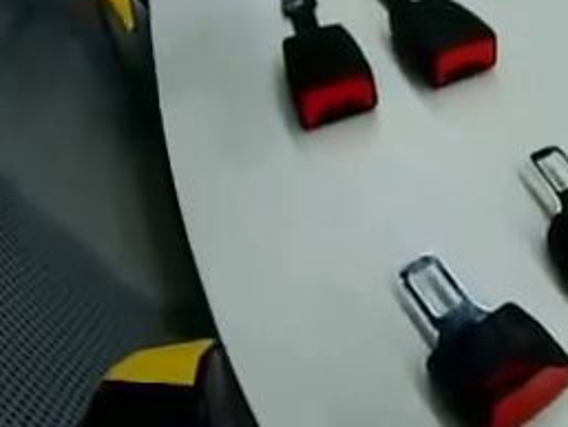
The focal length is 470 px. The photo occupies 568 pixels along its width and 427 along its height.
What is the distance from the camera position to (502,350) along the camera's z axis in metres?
0.173

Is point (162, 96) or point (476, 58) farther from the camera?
point (162, 96)

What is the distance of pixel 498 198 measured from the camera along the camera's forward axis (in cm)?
23.4

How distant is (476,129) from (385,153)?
57 millimetres

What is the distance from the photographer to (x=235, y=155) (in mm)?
295

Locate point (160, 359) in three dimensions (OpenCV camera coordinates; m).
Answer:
(-0.035, 0.038, 0.118)

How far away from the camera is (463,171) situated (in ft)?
0.812

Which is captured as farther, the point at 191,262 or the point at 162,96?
the point at 162,96

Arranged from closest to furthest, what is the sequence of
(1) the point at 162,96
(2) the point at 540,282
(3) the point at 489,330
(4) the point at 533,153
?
(3) the point at 489,330
(2) the point at 540,282
(4) the point at 533,153
(1) the point at 162,96

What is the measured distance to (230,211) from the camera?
274 millimetres

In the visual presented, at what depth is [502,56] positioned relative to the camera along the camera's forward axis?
285mm

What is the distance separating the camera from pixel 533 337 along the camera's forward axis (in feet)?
0.561

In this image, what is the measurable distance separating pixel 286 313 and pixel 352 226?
0.192ft

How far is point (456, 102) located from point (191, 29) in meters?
0.240

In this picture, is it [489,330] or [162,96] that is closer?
[489,330]

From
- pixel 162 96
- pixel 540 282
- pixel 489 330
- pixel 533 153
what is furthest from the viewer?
pixel 162 96

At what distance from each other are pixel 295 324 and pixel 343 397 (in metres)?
0.043

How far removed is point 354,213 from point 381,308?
56 mm

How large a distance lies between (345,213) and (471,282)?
77 millimetres

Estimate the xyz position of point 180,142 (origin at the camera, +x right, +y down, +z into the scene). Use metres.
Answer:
(-0.072, -0.044, 0.314)

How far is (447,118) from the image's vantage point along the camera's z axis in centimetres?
27.0

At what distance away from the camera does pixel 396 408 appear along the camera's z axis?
196mm

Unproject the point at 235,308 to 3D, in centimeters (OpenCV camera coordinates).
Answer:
(-2.7, 4.9, 24.2)
